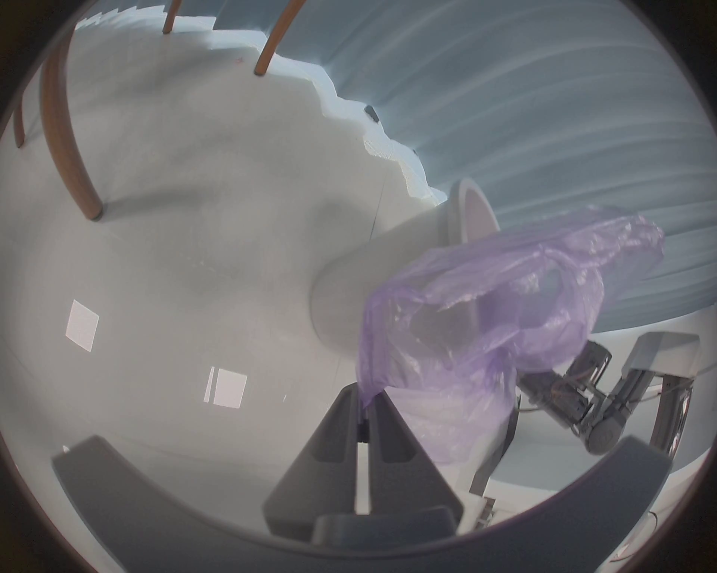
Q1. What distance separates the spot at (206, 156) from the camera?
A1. Around 20.4 centimetres

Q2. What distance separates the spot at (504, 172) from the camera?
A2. Around 49.0 centimetres

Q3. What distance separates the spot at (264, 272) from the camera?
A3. Around 25.5 centimetres

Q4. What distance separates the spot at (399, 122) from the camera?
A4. Around 41.2 centimetres

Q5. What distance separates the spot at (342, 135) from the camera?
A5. Around 39.1 centimetres

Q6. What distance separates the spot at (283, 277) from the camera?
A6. Around 27.3 centimetres

